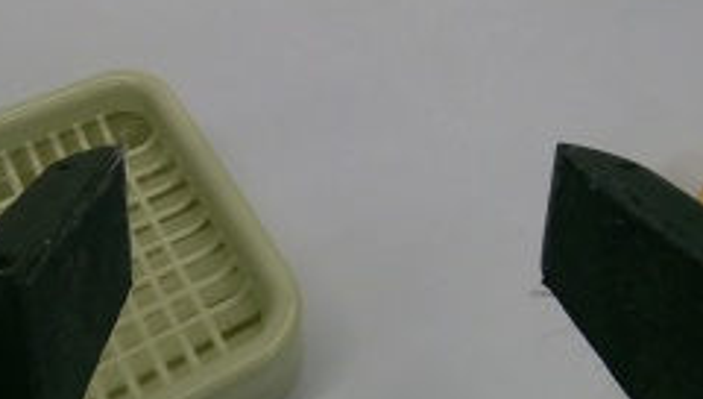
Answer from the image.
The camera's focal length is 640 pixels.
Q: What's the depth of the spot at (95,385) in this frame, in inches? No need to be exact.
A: ~7 inches
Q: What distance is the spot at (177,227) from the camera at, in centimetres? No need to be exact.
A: ~21 centimetres
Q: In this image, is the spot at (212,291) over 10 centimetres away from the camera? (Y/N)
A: Y
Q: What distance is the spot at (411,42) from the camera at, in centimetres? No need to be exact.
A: ~29 centimetres
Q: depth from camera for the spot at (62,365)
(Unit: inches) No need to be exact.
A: ~3 inches
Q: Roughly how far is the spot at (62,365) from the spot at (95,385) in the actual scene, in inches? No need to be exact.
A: ~4 inches
